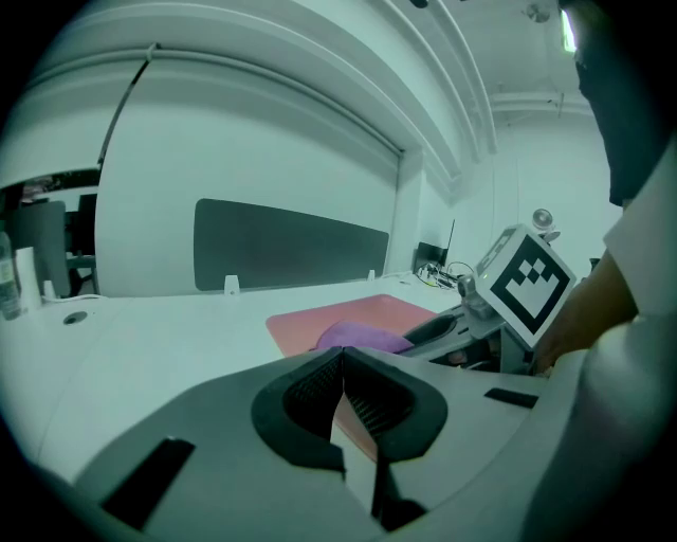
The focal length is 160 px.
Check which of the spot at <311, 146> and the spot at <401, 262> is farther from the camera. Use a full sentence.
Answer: Comparing the spot at <401, 262> and the spot at <311, 146>, the more distant object is the spot at <401, 262>.
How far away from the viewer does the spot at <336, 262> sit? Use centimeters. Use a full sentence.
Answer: In camera coordinates, the spot at <336, 262> has a depth of 61.5 cm.
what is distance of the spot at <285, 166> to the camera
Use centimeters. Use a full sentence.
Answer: Along the camera's viewing axis, the spot at <285, 166> is 64.2 cm out.
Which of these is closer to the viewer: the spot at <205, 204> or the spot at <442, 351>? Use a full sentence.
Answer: Measured from the camera, the closer of the spot at <205, 204> and the spot at <442, 351> is the spot at <442, 351>.
